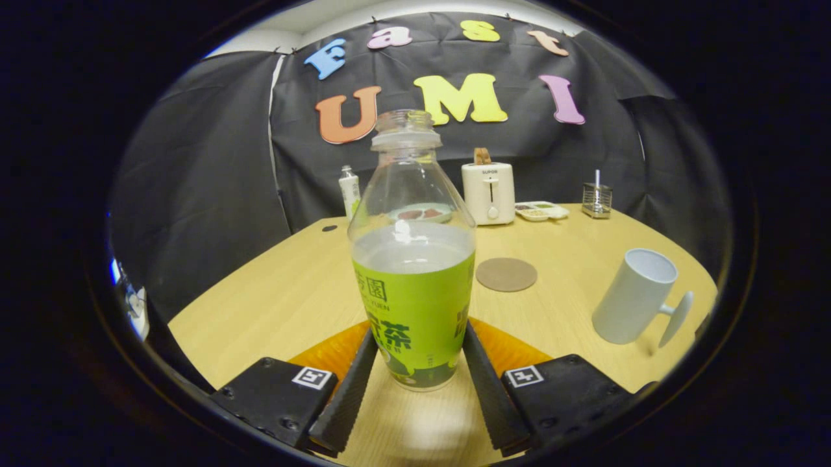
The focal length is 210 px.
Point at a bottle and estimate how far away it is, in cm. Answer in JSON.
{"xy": [411, 227], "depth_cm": 8.4}
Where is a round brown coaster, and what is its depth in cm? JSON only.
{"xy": [506, 274], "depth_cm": 28.6}
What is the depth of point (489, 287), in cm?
26.3
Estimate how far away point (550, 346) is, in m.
0.147
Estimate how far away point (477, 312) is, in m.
0.221
